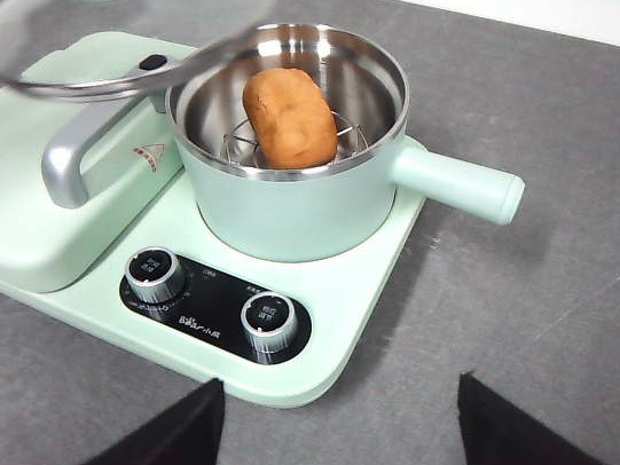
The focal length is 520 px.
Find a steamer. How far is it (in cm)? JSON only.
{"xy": [296, 215], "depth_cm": 32.0}
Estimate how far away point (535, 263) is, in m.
0.430
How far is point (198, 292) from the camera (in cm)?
34.4
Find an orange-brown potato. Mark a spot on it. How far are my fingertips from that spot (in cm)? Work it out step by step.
Where the fingertips would meet: at (343, 393), depth ≈ 12.3 cm
Orange-brown potato: at (289, 118), depth ≈ 32.8 cm
Forward = object depth - fingertip depth = 32.8 - 12.3 = 20.5 cm
Right of the fingertips ≈ -3.3 cm
Down from the fingertips ≈ -12.6 cm
Distance = √(forward² + right² + down²) = √(20.5² + (-3.3)² + (-12.6)²) = 24.3 cm
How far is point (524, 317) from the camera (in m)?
0.399
